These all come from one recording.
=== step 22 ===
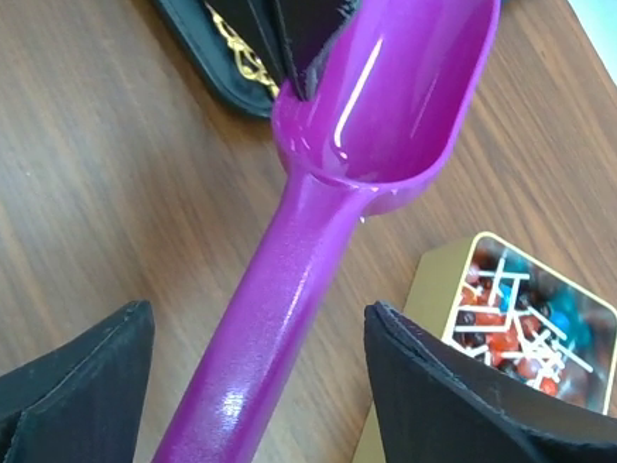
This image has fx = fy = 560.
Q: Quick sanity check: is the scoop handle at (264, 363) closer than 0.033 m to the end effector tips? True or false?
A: true
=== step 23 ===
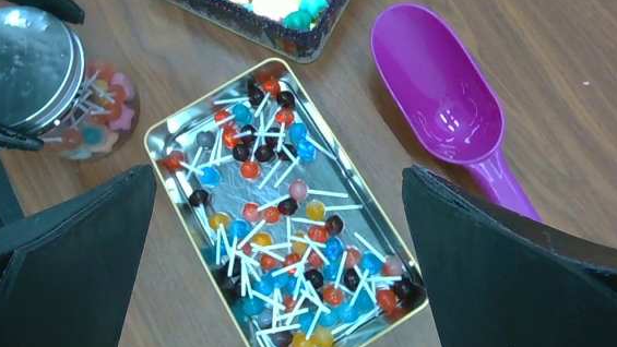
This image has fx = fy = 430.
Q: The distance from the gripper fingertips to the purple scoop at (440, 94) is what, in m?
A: 0.21 m
